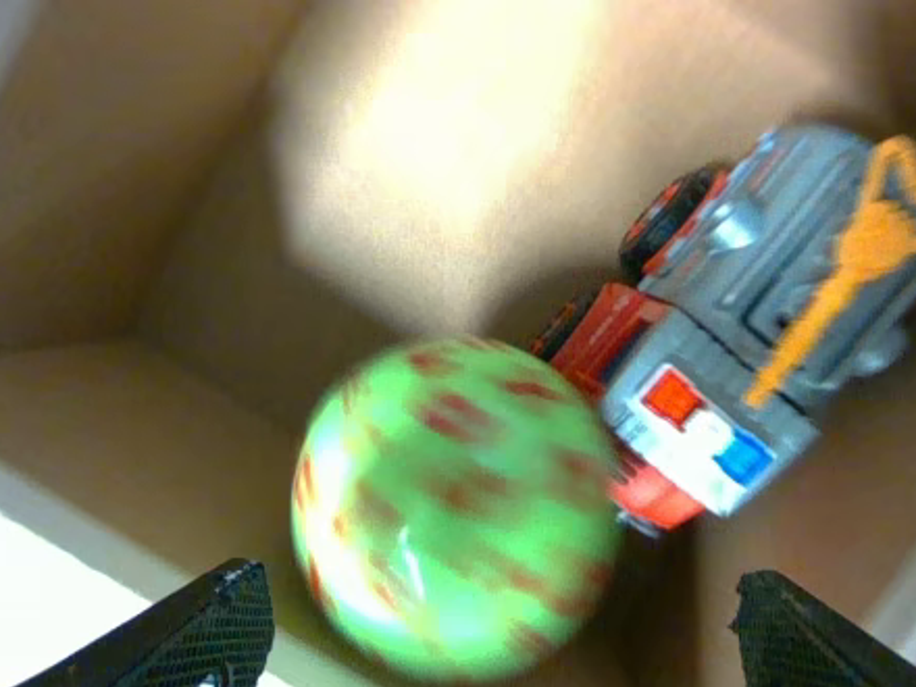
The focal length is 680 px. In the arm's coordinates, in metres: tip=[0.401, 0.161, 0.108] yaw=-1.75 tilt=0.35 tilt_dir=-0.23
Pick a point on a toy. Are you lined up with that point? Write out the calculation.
Toy: pixel (785, 250)
Spot straight below the gripper: (496, 548)
Gap right in the image: about 0.059 m
Gap up in the image: about 0.055 m
Image right, in the arm's axes = (cos(yaw), sin(yaw)) = (cos(-1.75), sin(-1.75)) = (-0.178, -0.984)
Image up, in the arm's axes = (-sin(yaw), cos(yaw)) = (0.984, -0.178)
Move = gap right * image right + gap up * image up = 0.059 * (-0.178, -0.984) + 0.055 * (0.984, -0.178) = (0.044, -0.068) m
New position = tip + move = (0.401, 0.161) + (0.044, -0.068) = (0.445, 0.093) m
Length of the move = sqrt(0.044^2 + (-0.068)^2) = 0.081 m
Lined up (within 0.02 m)? 0.081 >= 0.02, so no
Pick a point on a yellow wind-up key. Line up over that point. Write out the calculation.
Yellow wind-up key: pixel (877, 242)
Spot straight below the gripper: (496, 548)
Gap right in the image: about 0.072 m
Gap up in the image: about 0.057 m
Image right, in the arm's axes = (cos(yaw), sin(yaw)) = (cos(-1.75), sin(-1.75)) = (-0.178, -0.984)
Image up, in the arm's axes = (-sin(yaw), cos(yaw)) = (0.984, -0.178)
Move = gap right * image right + gap up * image up = 0.072 * (-0.178, -0.984) + 0.057 * (0.984, -0.178) = (0.043, -0.081) m
New position = tip + move = (0.401, 0.161) + (0.043, -0.081) = (0.444, 0.080) m
Length of the move = sqrt(0.043^2 + (-0.081)^2) = 0.092 m
Lined up already (within 0.02 m)? 0.092 >= 0.02, so no
